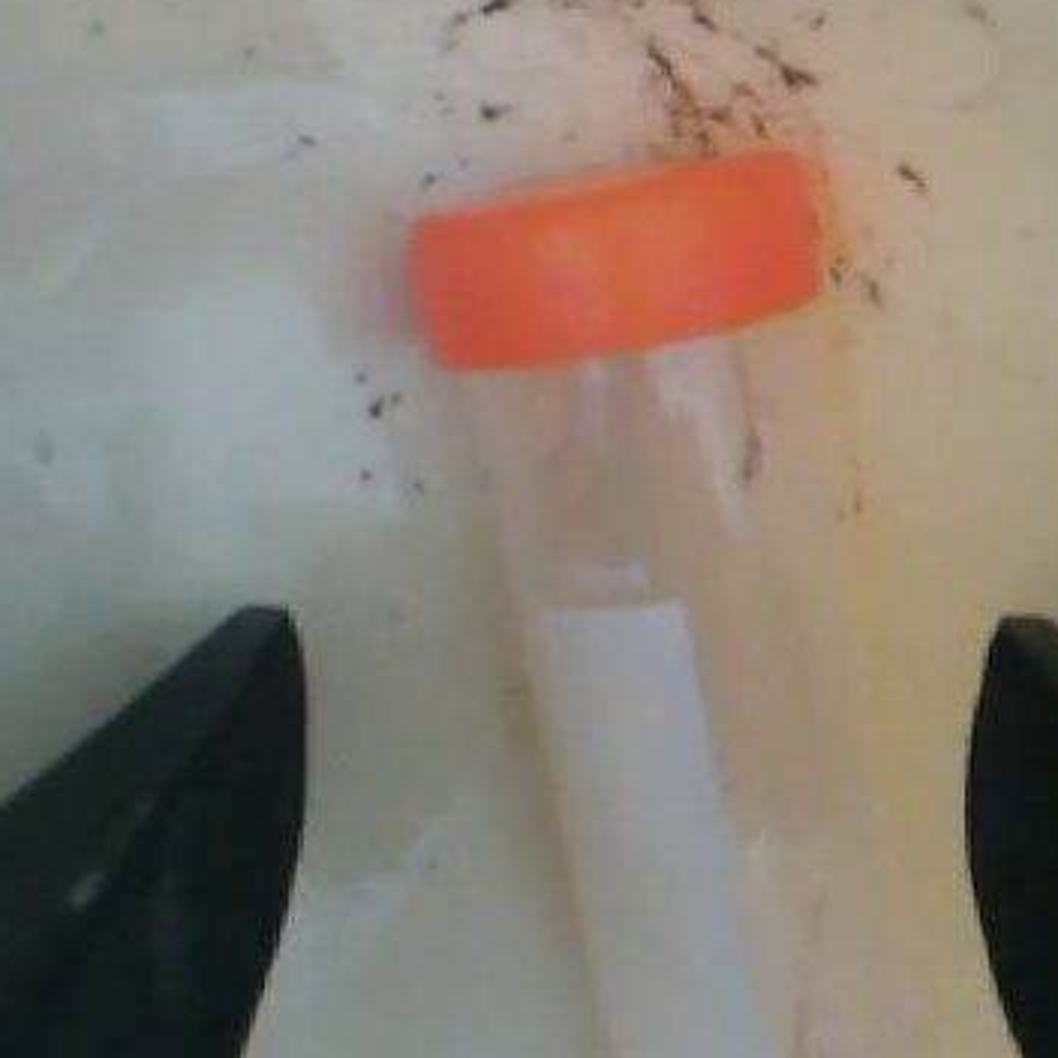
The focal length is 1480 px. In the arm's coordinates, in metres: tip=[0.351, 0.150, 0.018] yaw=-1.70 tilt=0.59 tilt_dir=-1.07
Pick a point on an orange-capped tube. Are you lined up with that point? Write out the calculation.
Orange-capped tube: at (620, 569)
Spot straight below the gripper: (550, 665)
Error right in the image ≈ 0.006 m
Error up in the image ≈ 0.009 m
Image right, in the arm's axes = (cos(yaw), sin(yaw)) = (cos(-1.70), sin(-1.70)) = (-0.129, -0.992)
Image up, in the arm's axes = (-sin(yaw), cos(yaw)) = (0.992, -0.129)
Move = error right · image right + error up · image up = 0.006 · (-0.129, -0.992) + 0.009 · (0.992, -0.129) = (0.008, -0.007) m
New position = tip + move = (0.351, 0.150) + (0.008, -0.007) = (0.359, 0.143) m
Distance to move = √(0.008² + (-0.007)²) = 0.011 m
Lined up (within 0.02 m)? 0.011 < 0.02, so yes
